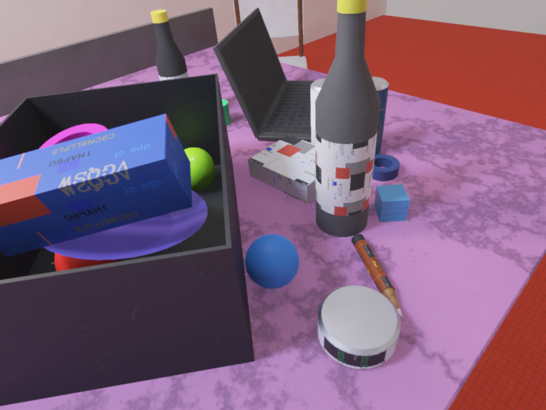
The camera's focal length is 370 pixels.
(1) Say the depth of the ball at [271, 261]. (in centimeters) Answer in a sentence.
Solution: Along the camera's viewing axis, the ball at [271, 261] is 42.7 cm out.
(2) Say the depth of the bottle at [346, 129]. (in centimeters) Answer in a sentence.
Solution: Along the camera's viewing axis, the bottle at [346, 129] is 42.6 cm out.
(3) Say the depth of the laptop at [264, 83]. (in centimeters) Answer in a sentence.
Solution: Along the camera's viewing axis, the laptop at [264, 83] is 83.6 cm out.
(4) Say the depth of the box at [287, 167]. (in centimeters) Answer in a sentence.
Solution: Along the camera's viewing axis, the box at [287, 167] is 61.5 cm out.
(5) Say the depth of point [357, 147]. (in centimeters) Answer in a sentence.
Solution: Along the camera's viewing axis, point [357, 147] is 44.1 cm out.
